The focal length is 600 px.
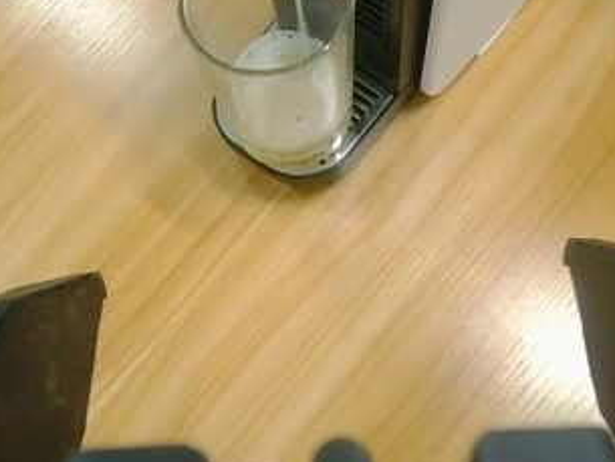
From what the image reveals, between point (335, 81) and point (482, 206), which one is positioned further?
point (482, 206)

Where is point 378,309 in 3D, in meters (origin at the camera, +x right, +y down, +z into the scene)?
(0.037, 0.041, 0.313)

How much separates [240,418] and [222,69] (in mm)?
165

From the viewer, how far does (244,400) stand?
30.0cm

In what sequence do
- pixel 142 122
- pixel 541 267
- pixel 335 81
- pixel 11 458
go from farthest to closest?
pixel 142 122
pixel 541 267
pixel 335 81
pixel 11 458

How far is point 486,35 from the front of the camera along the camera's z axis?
35.4 cm

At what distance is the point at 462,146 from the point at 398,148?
0.119 ft

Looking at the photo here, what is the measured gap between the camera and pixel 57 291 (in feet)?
0.346

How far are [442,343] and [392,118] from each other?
12.8 centimetres

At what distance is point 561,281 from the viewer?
0.312 metres

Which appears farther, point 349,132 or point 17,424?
point 349,132

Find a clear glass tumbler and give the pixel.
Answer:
(269, 41)

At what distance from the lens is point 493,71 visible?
14.25 inches

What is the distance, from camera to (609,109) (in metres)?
0.347

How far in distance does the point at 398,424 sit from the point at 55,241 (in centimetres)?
21.4

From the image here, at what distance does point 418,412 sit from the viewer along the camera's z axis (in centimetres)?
29.1

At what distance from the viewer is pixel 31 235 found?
344mm

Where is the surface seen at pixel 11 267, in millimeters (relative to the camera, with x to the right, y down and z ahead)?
(-164, 21, 337)
